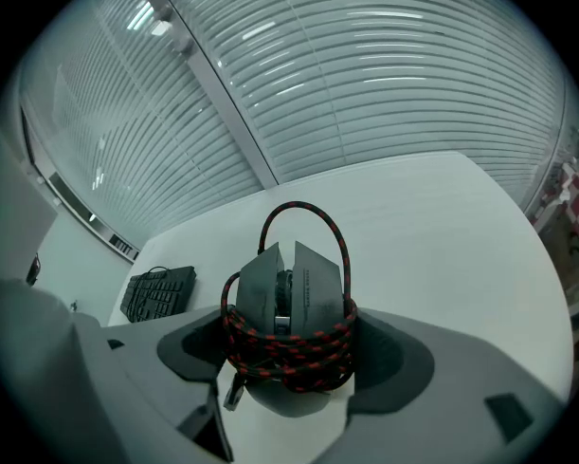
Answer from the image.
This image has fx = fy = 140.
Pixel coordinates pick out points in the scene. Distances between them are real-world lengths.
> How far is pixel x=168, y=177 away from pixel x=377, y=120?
About 57.5 centimeters.
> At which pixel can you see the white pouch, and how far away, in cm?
I'd need a view that shows the white pouch, and this one doesn't.
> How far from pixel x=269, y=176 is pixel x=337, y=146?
The distance is about 17.1 centimeters.
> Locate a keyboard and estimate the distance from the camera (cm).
x=160, y=291, 20.7 centimeters
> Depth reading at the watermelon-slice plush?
This photo doesn't show any watermelon-slice plush.
